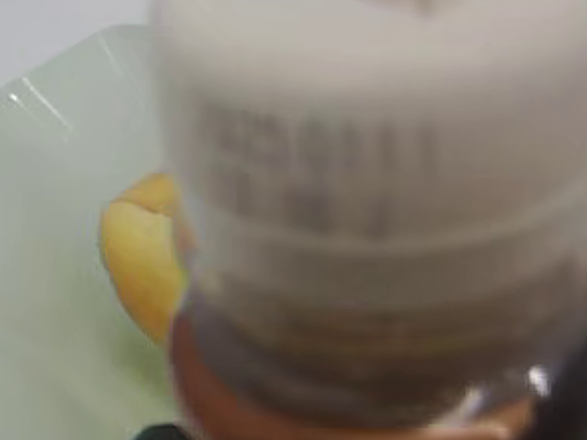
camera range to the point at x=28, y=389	22.2 centimetres
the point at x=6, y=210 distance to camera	26.3 centimetres
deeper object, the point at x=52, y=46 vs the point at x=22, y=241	the point at x=52, y=46
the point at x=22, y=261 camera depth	25.5 centimetres
